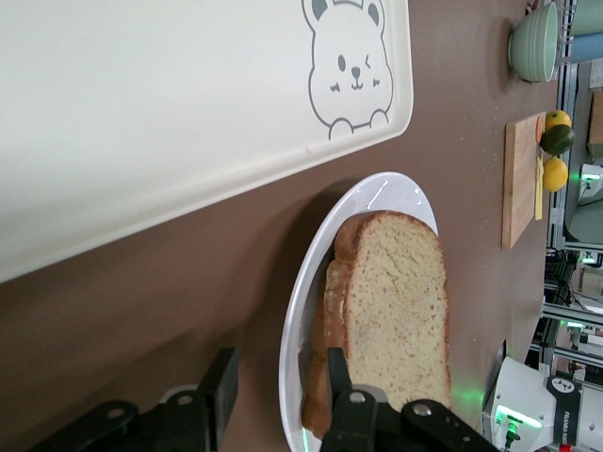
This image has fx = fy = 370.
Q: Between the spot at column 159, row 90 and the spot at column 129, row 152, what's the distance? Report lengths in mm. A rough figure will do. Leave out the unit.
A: 31
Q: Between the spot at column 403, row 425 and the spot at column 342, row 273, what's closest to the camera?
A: spot at column 403, row 425
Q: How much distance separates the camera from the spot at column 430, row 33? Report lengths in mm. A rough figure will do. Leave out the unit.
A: 369
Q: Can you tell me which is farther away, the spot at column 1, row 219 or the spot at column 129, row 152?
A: spot at column 129, row 152
